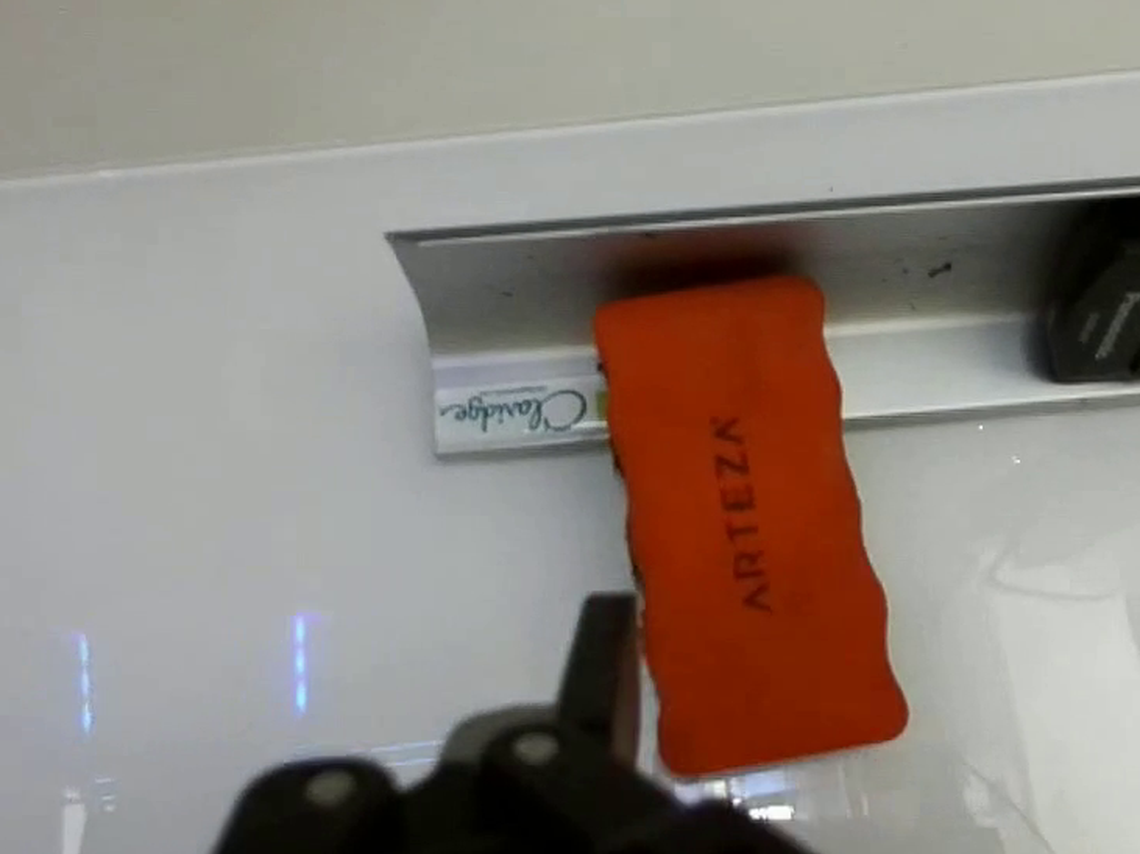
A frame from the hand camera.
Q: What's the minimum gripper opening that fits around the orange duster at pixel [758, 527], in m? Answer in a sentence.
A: Edge to edge, the orange duster at pixel [758, 527] spans 0.052 m.
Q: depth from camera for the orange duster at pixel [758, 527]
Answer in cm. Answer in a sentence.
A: The orange duster at pixel [758, 527] appears at a camera distance of 25.6 cm.
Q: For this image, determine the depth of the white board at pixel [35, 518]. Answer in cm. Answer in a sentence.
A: The range from the camera to the white board at pixel [35, 518] is 28.5 cm.
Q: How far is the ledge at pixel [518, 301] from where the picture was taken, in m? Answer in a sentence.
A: The distance from the camera to the ledge at pixel [518, 301] is 0.268 m.
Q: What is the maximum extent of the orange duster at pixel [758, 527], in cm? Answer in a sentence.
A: Lengthwise, the orange duster at pixel [758, 527] comes in at around 11.2 cm.
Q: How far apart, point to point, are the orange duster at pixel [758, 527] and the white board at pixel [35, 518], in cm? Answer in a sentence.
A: The white board at pixel [35, 518] lies at a distance from the orange duster at pixel [758, 527] of about 18.2 cm.
